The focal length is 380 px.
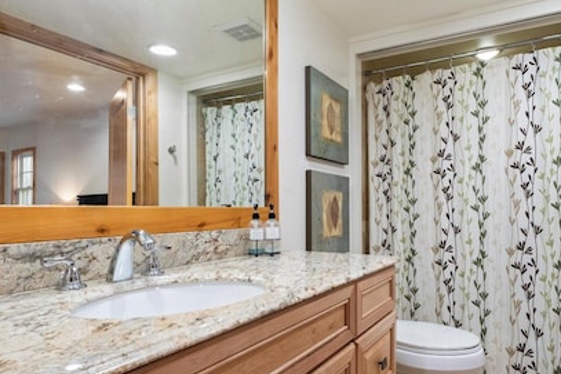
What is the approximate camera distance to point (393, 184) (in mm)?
2333

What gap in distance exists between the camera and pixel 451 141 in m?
2.15

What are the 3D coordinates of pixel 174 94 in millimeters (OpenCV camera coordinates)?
(-347, -310, 1365)

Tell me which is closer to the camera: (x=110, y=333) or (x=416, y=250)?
(x=110, y=333)

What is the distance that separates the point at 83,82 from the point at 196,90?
1.32 ft

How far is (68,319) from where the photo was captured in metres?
0.70

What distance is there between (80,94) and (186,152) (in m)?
0.39

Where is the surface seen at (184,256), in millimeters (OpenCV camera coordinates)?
(-311, 234, 1306)

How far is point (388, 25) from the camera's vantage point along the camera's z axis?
228 cm

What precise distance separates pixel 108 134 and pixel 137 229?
283 mm

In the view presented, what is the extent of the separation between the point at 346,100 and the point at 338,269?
1446 mm

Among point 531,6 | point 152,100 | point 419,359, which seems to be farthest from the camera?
point 531,6

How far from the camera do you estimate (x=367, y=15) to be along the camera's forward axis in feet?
7.19

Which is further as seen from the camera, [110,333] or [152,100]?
[152,100]

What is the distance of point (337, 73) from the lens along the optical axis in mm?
2304

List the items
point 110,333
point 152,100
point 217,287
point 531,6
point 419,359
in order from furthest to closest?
point 531,6, point 419,359, point 152,100, point 217,287, point 110,333

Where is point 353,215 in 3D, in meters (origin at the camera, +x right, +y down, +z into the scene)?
(0.49, 0.19, 2.42)

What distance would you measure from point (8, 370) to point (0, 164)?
2.04 feet

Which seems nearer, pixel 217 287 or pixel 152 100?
pixel 217 287

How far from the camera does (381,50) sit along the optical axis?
2381mm

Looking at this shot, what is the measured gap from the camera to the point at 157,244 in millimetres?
1229

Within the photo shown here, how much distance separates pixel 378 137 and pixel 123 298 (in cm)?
187

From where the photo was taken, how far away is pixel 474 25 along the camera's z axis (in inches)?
79.9
